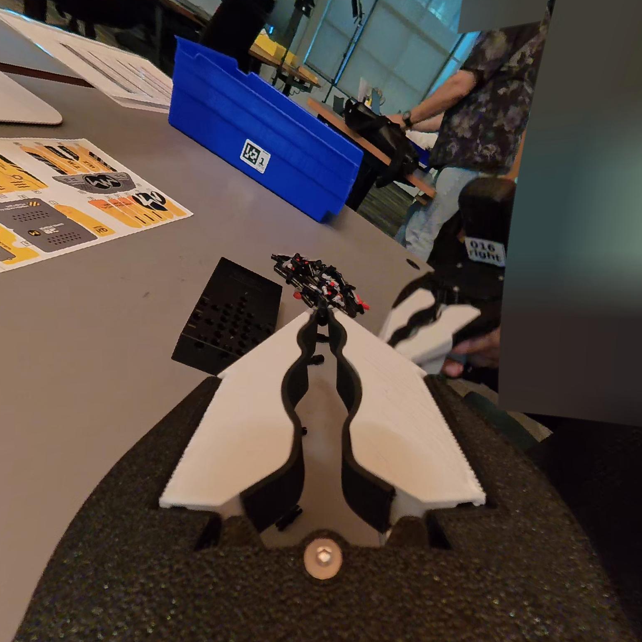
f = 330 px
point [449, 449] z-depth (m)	0.072
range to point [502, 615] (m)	0.042
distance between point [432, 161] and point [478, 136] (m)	0.227
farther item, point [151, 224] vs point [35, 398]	point [151, 224]
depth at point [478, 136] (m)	1.547
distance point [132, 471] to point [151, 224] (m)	0.291
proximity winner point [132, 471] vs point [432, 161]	point [132, 471]
